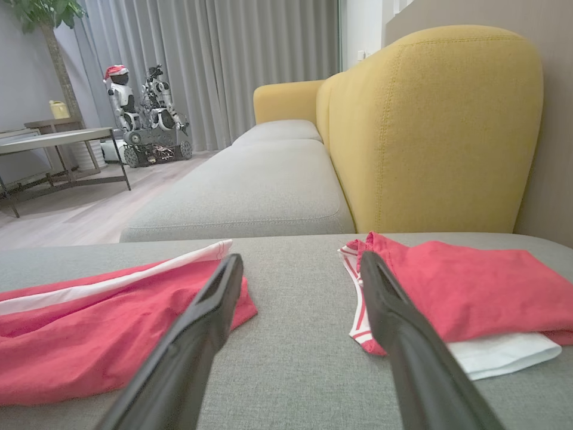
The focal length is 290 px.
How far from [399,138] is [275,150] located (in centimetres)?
78.9

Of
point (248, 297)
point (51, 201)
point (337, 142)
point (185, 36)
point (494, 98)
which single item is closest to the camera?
point (248, 297)

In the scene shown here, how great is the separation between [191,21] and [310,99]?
1.81 meters

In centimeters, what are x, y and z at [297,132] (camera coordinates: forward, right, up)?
(193.1, 7.3, 52.3)

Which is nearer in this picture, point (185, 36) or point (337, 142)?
point (337, 142)

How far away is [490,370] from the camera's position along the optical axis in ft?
0.68

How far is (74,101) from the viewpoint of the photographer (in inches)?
122.49

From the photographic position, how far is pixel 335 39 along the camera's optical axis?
3392 mm

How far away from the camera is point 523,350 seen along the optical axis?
0.690 feet

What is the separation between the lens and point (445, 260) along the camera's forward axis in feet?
0.96

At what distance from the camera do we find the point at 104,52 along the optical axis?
3.56 meters

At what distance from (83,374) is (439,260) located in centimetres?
32.6

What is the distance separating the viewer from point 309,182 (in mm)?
820

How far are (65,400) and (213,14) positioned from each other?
3986 millimetres

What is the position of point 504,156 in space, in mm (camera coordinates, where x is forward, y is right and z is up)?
(516, 391, 105)

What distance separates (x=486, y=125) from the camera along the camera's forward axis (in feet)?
1.63

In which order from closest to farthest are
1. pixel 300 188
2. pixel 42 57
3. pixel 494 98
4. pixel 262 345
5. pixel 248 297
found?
pixel 262 345
pixel 248 297
pixel 494 98
pixel 300 188
pixel 42 57

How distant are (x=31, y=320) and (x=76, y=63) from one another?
4.18m

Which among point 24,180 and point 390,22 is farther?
point 24,180

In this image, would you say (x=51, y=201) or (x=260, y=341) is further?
(x=51, y=201)

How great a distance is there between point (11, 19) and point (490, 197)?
3.90 meters

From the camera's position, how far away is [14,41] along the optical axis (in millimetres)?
2671

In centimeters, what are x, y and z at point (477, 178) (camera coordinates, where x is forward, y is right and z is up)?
(53.3, 35.3, 6.7)
